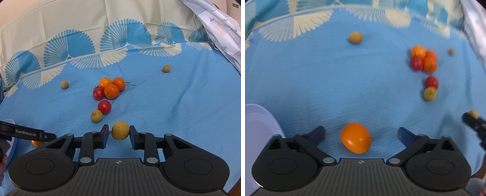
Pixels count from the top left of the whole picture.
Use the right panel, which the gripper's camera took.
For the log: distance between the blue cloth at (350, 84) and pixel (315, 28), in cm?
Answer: 20.0 centimeters
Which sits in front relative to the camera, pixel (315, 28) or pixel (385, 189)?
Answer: Pixel (385, 189)
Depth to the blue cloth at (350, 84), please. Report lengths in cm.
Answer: 17.6 centimeters
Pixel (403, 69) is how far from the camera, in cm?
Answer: 20.6 centimeters
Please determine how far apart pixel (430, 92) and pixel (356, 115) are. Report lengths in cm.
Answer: 13.5 centimeters
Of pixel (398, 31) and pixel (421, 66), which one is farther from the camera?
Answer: Pixel (398, 31)
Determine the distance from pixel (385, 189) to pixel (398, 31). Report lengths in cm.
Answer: 33.8 centimeters
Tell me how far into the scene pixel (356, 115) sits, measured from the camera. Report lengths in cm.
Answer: 15.8 centimeters
